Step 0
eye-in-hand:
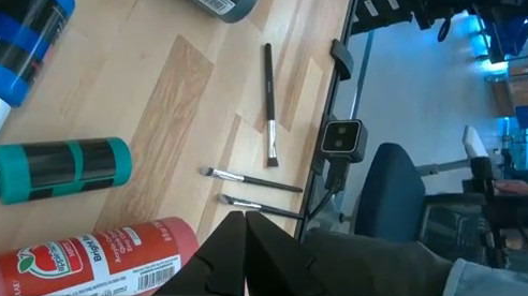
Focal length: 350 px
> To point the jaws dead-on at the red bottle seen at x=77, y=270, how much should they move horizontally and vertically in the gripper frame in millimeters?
left: 87 millimetres; down: 65 millimetres
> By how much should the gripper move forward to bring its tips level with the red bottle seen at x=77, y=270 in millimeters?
about 60 millimetres
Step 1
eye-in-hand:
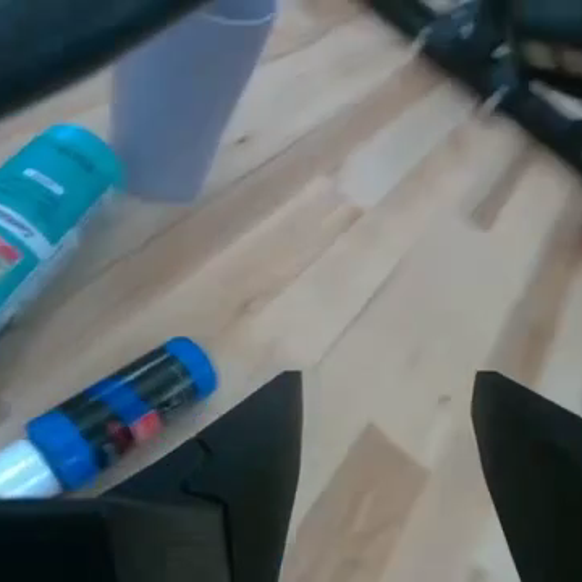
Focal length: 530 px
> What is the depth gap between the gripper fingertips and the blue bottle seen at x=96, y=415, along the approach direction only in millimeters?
about 83 millimetres
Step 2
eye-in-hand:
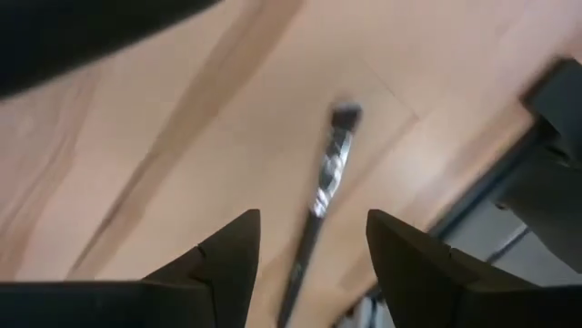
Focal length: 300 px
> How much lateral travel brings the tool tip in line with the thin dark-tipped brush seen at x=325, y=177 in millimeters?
right: 5 millimetres
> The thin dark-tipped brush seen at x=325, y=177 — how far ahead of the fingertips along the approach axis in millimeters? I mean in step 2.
about 31 millimetres
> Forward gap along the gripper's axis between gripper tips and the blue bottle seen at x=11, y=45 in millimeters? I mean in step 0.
about 95 millimetres
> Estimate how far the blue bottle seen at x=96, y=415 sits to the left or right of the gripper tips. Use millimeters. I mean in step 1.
left: 113 millimetres
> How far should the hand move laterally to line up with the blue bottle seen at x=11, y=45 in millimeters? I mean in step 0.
left: 120 millimetres
